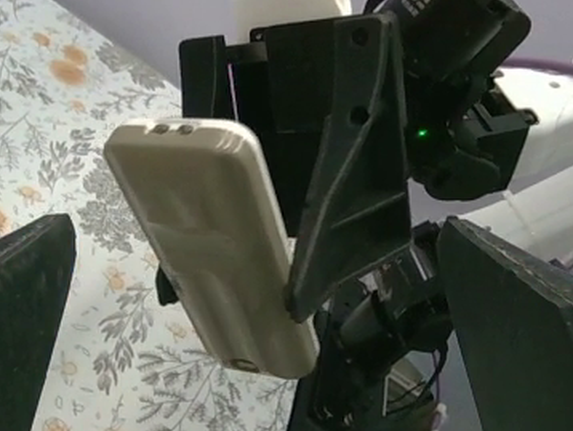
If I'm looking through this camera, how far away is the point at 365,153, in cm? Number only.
24.9
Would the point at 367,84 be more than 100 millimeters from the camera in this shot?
Yes
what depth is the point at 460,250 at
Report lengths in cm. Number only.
13.9
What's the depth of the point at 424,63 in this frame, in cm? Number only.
32.3
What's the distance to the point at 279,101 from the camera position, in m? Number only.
0.286
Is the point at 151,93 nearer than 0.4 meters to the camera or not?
No
